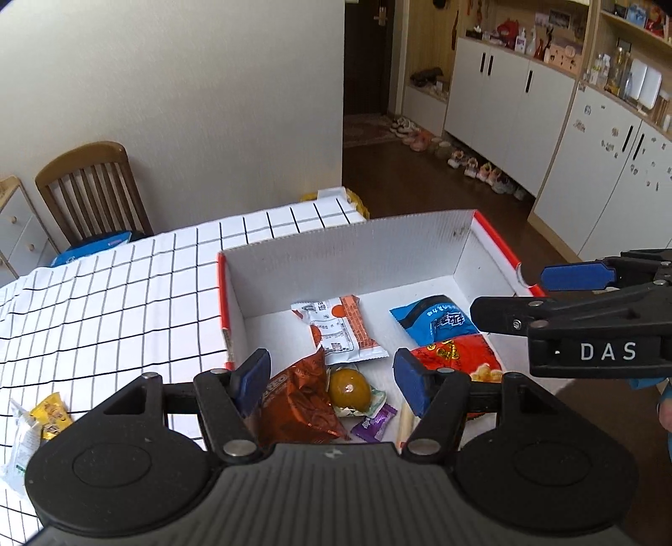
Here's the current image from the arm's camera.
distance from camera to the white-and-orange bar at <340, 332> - 298 mm.
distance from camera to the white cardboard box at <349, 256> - 321 mm.
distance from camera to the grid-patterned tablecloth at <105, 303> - 358 mm.
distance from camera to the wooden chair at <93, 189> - 849 mm.
